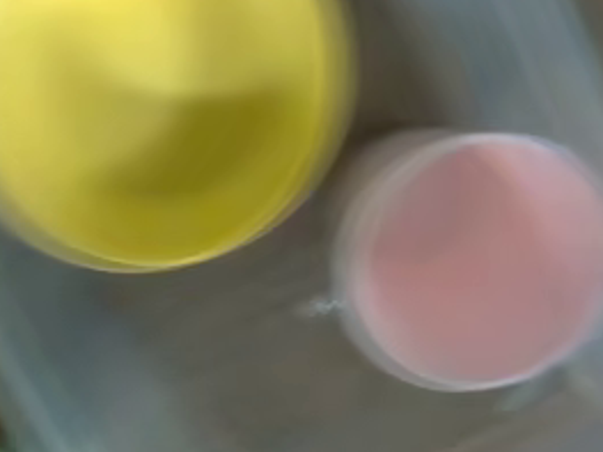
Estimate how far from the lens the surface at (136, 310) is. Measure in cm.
roughly 31.4 cm
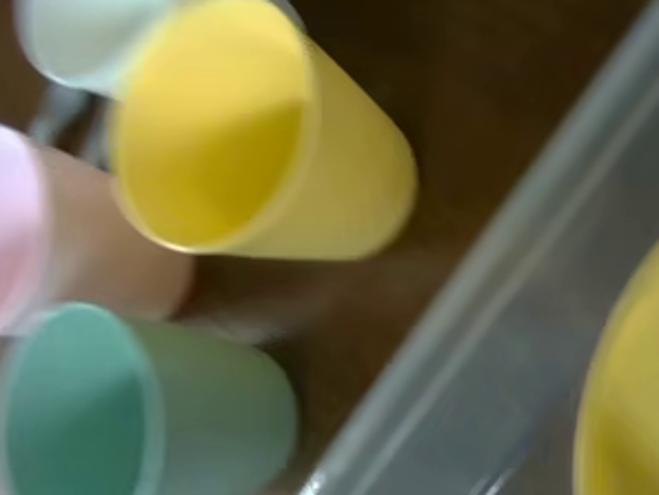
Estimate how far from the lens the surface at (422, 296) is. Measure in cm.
roughly 25.9 cm
